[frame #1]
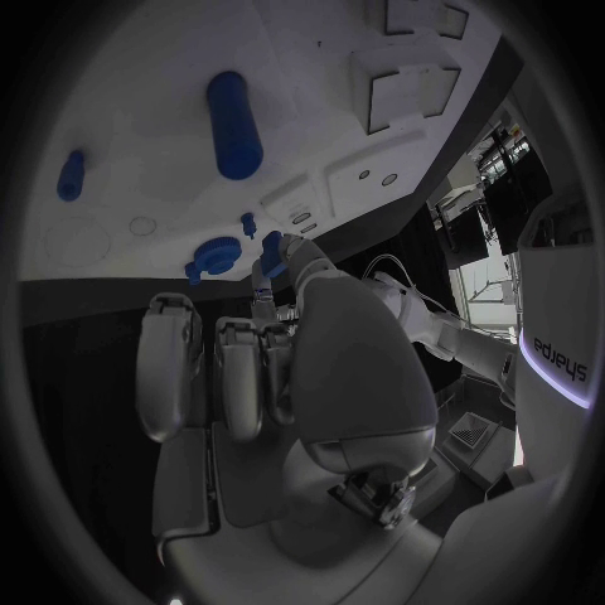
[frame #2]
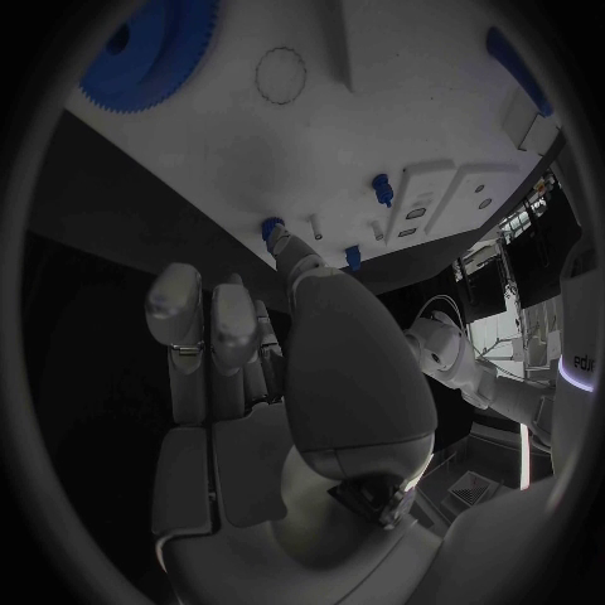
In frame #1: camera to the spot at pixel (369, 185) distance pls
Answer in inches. Close to 7.1in.
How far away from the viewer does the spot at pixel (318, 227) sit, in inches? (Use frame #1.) Close to 10.2in.
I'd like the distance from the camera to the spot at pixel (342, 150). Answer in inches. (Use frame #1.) That's 4.8in.
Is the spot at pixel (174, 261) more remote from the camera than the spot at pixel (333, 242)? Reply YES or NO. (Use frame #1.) NO
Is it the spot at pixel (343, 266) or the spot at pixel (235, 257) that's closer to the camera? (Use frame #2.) Should be the spot at pixel (235, 257).
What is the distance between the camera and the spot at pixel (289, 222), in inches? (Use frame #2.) Depth: 5.9in.
